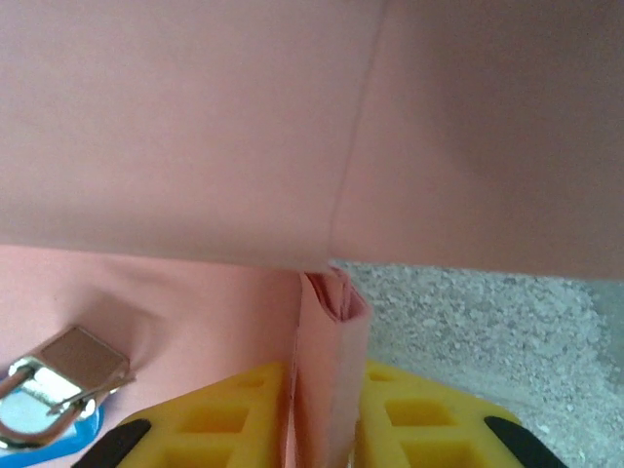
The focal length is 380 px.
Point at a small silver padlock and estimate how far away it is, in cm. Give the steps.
Location: (72, 370)
Endpoints: (29, 353), (76, 420)
Apparent size = sqrt((76 - 29)^2 + (420 - 353)^2) = 82 px
Actual size ≈ 1.9 cm
Distance = focal length * actual size / apparent size = 380 * 1.9 / 82 = 8.8 cm
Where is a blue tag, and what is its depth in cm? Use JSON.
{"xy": [22, 413], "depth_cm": 8.4}
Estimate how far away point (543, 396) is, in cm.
10.7
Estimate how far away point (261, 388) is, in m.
0.076
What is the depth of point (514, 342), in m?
0.103
